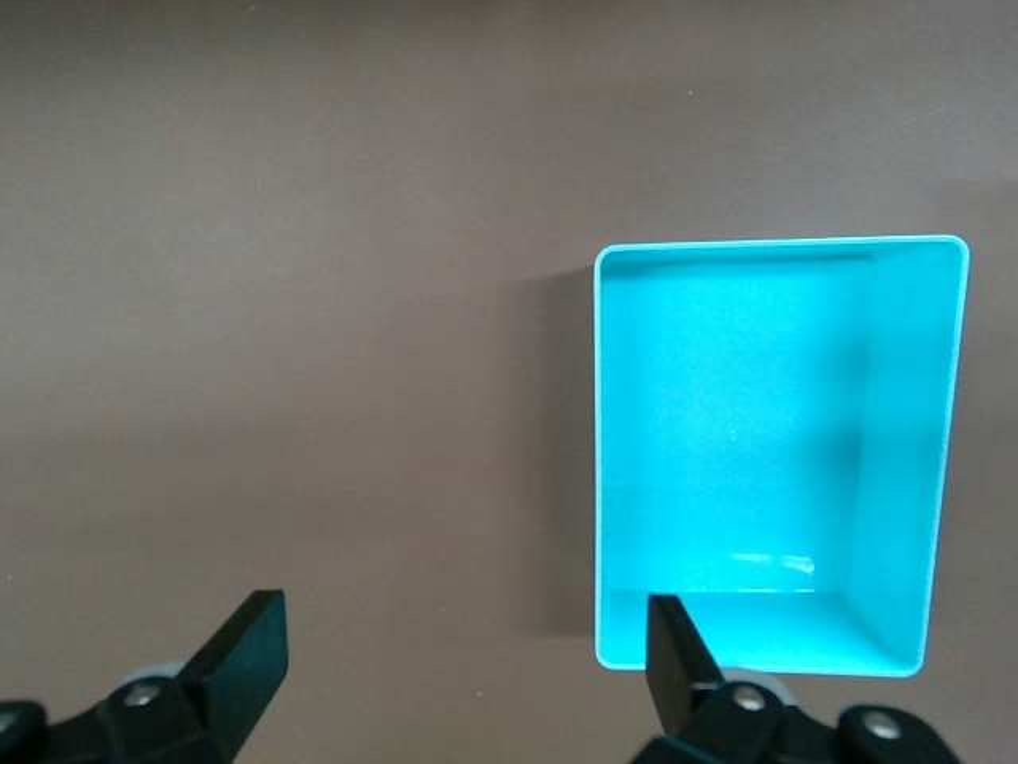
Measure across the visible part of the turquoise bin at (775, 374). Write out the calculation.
Real size ≈ 25.5 cm
Edges: (597, 456), (945, 456)
Size in the image = 945 - 597 = 348 px
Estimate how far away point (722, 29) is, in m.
0.474
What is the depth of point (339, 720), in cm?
61.4
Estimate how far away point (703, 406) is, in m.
0.525
